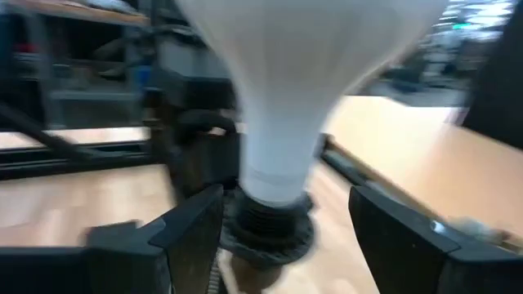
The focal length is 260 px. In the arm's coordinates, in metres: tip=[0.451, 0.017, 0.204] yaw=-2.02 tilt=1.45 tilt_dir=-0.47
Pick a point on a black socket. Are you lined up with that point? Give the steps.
Black socket: at (265, 233)
Where the gripper would land if lowered vertically: (277, 244)
Error right in the picture ≈ -0.005 m
Error up in the picture ≈ 0.004 m
Picture right, in the arm's axes = (cos(yaw), sin(yaw)) = (cos(-2.02), sin(-2.02)) = (-0.434, -0.901)
Picture up, in the arm's axes = (-sin(yaw), cos(yaw)) = (0.901, -0.434)
Move = error right × picture right + error up × picture up = -0.005 × (-0.434, -0.901) + 0.004 × (0.901, -0.434) = (0.006, 0.003) m
New position = tip + move = (0.451, 0.017) + (0.006, 0.003) = (0.457, 0.020) m
Distance to move = √(0.006² + 0.003²) = 0.007 m
Lined up (within 0.02 m)? 0.007 < 0.02, so yes
